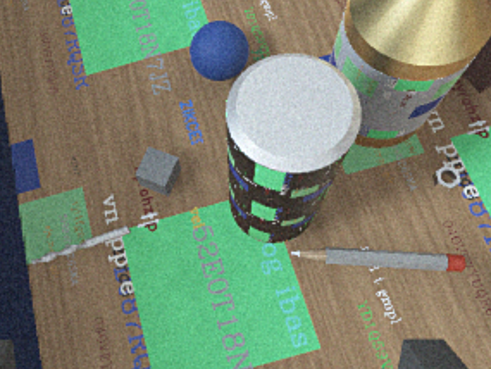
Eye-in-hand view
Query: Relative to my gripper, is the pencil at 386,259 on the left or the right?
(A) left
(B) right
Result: B
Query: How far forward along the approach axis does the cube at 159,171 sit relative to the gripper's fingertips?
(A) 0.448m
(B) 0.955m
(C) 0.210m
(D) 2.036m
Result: C
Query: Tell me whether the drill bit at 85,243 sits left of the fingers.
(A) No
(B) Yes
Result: B
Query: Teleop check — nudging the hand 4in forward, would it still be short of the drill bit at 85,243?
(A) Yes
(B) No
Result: A
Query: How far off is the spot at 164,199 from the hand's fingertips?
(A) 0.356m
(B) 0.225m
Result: B
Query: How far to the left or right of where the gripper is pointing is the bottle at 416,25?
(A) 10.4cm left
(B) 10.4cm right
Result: B
